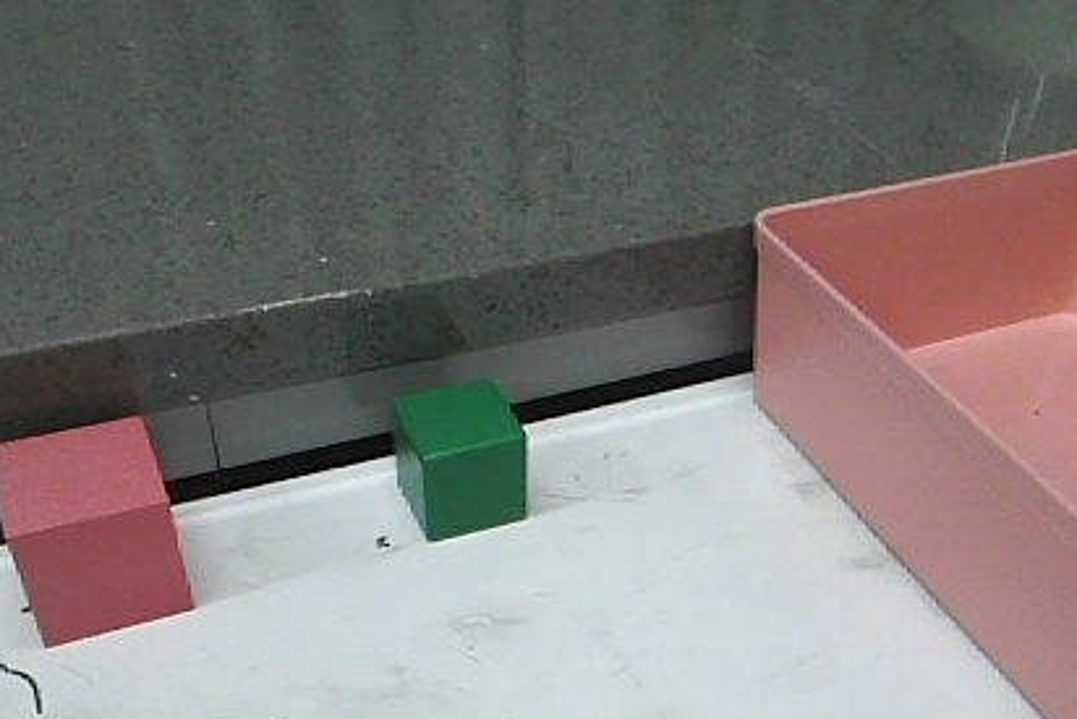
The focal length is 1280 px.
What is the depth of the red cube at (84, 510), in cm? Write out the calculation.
True size ~ 8.1 cm
Edge pixels: (65, 433), (113, 628)
Size in pixels = sqrt((113 - 65)**2 + (628 - 433)**2) = 201 px
Distance from the camera = focal length * true size / size in pixels = 1280 * 8.1 / 201 = 51.6 cm
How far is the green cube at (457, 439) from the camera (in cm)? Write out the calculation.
True size ~ 6.4 cm
Edge pixels: (447, 388), (476, 529)
Size in pixels = sqrt((476 - 447)**2 + (529 - 388)**2) = 144 px
Distance from the camera = focal length * true size / size in pixels = 1280 * 6.4 / 144 = 56.9 cm
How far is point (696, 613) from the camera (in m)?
0.55
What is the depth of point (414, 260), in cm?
57.4
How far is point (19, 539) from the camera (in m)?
0.48
